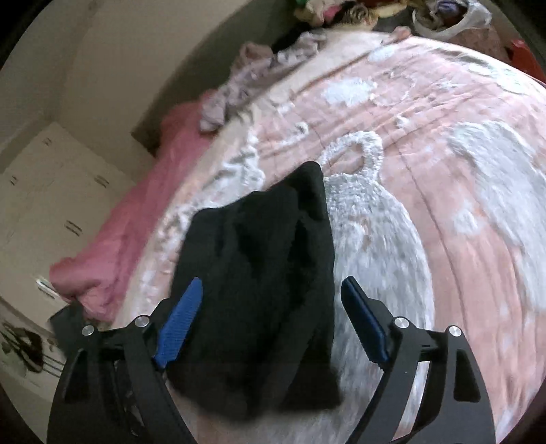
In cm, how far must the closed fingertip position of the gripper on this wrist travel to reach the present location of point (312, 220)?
6.6

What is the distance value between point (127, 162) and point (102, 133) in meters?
0.587

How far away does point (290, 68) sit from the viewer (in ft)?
2.037

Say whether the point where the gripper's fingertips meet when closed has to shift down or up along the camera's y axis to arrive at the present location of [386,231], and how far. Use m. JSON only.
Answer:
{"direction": "up", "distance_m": 0.031}

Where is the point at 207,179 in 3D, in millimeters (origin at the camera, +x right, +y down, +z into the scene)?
(-169, -120, 534)

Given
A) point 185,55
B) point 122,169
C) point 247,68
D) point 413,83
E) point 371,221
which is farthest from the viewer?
point 122,169

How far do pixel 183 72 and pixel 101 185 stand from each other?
176.5cm

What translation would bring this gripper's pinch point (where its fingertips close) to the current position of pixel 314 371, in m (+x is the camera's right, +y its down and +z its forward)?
(0.028, 0.064, -0.014)

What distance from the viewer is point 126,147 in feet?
6.850

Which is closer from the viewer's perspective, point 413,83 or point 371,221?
point 371,221

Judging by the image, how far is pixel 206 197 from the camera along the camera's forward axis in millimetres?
460

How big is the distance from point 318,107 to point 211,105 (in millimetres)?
707

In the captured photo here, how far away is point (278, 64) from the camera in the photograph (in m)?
0.636

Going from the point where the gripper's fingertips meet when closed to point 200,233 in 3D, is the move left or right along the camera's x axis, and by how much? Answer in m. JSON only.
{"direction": "left", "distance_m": 0.098}

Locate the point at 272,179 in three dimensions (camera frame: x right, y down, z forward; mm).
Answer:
(1, -65, 304)

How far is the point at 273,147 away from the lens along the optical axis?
362mm

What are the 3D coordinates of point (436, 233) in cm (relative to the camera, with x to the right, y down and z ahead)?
(11.3, 0.6, 11.0)

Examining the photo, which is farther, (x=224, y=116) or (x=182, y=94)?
(x=182, y=94)

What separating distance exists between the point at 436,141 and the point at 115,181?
3138 mm

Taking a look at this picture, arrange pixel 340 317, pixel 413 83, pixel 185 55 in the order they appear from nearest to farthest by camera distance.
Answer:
pixel 340 317
pixel 413 83
pixel 185 55

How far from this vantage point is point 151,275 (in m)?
0.507

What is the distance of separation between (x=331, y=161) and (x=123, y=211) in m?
1.082

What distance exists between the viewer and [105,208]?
6.541 ft

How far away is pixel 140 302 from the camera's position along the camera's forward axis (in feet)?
1.535

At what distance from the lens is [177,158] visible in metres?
0.868

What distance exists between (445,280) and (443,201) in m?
0.060

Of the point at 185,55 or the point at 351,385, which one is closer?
the point at 351,385
